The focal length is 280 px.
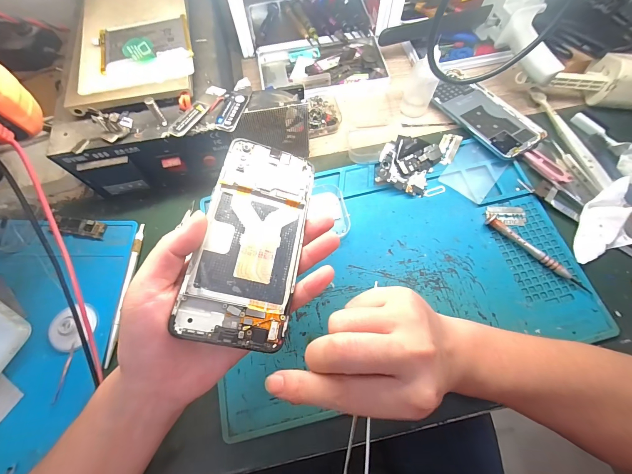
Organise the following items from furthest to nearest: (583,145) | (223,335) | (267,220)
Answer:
(583,145)
(267,220)
(223,335)

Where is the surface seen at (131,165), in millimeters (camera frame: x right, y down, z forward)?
(-186, -72, 283)

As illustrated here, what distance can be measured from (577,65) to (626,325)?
0.347 meters

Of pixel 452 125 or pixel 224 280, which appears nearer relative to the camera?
pixel 224 280

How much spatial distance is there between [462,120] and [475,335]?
277 mm

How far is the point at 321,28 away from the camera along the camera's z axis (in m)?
0.414

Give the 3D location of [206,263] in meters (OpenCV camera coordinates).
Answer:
(-0.075, 0.018, 0.193)

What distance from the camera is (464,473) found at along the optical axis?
434 millimetres

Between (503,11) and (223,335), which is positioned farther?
(503,11)

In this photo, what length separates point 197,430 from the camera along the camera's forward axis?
9.84 inches

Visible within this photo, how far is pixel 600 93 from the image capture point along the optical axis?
35.4 cm

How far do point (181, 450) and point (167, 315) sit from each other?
157mm

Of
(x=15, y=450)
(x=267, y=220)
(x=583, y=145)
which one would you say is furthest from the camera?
(x=583, y=145)

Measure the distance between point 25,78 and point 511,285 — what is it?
650 mm

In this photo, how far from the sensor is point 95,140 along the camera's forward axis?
25.9 centimetres

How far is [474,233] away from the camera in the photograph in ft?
1.021

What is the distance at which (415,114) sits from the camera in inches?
14.87

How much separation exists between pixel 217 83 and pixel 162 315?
0.235 meters

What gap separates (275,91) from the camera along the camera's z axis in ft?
0.910

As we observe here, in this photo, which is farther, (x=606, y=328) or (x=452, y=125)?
(x=452, y=125)

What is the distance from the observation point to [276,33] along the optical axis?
417mm

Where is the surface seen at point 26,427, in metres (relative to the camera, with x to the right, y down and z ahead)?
(-0.255, 0.168, 0.247)

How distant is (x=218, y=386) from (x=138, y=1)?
1.346 feet
